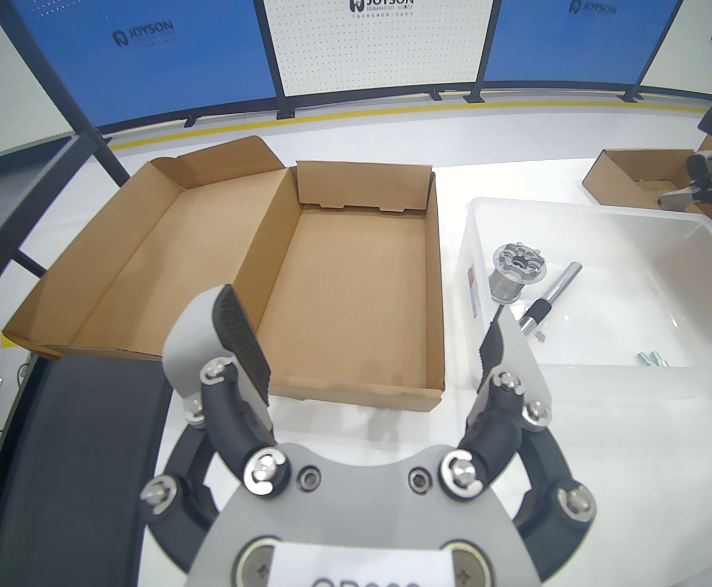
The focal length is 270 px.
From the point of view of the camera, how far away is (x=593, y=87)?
1756mm

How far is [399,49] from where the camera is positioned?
4.738ft

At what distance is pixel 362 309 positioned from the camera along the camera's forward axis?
33.6cm

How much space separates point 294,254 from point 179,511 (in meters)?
0.349

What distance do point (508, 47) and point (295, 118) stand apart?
1.387 metres

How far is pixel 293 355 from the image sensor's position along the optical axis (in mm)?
310

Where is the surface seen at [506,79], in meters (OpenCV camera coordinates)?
(1.035, -1.441, 1.662)

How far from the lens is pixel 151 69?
1.305 m

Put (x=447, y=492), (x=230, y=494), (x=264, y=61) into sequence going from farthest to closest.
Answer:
(x=264, y=61) > (x=230, y=494) > (x=447, y=492)

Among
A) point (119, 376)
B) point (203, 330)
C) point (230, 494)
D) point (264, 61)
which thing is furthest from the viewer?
point (264, 61)

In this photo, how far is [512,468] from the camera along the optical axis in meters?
0.234

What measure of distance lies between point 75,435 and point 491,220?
536mm

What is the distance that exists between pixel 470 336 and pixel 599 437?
0.501ft

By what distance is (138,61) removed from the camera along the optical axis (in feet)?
4.133

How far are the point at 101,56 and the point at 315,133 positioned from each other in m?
1.156

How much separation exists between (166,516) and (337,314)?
10.87 inches

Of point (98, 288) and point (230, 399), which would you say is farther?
point (98, 288)

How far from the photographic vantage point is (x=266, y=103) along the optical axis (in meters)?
1.565

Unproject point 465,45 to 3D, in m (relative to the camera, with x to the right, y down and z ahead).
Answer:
(0.680, -1.479, 1.466)

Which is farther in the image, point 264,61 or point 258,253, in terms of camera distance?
point 264,61

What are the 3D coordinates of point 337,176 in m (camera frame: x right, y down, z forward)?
(-0.018, -0.176, 0.386)

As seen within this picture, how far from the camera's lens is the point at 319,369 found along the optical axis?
29.9cm

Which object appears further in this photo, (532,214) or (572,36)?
(572,36)
